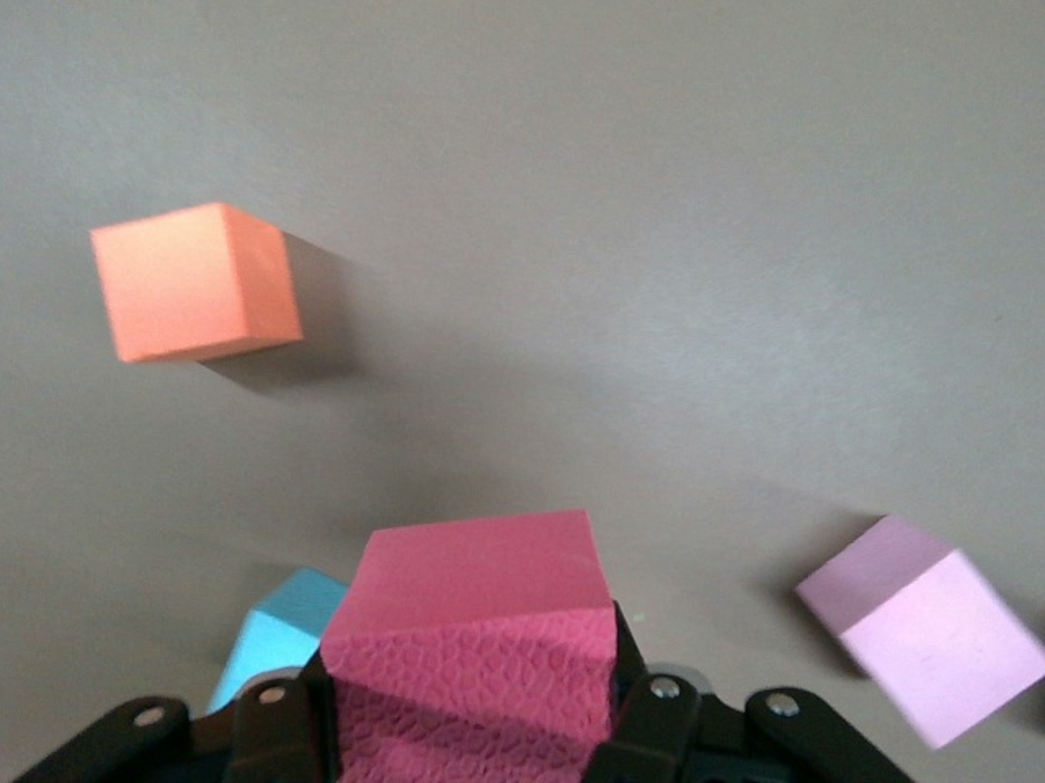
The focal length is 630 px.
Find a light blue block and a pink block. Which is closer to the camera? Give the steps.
Light blue block: at (281, 632), depth ≈ 28.2 cm
Pink block: at (469, 643), depth ≈ 12.2 cm
Comparison: 12.2 < 28.2
Answer: pink block
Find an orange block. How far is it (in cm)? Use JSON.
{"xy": [198, 286], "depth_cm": 27.8}
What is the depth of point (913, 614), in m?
0.266
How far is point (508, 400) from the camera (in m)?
0.324
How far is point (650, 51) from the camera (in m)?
0.307
